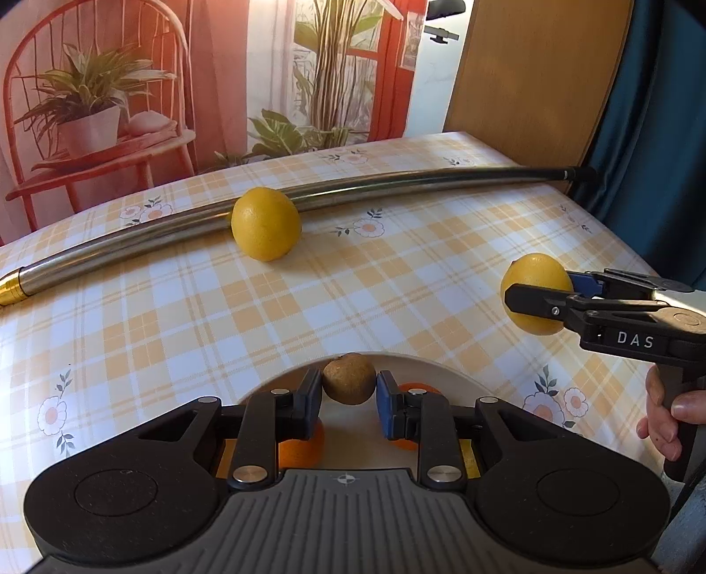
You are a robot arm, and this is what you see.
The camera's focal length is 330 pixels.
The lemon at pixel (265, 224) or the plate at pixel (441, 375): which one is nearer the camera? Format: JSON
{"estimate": "plate"}
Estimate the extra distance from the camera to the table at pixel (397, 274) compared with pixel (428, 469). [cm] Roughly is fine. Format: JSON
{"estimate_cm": 22}
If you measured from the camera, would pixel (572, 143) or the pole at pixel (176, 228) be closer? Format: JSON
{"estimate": "pole at pixel (176, 228)"}
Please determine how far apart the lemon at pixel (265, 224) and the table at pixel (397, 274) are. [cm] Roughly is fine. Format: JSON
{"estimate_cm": 12}
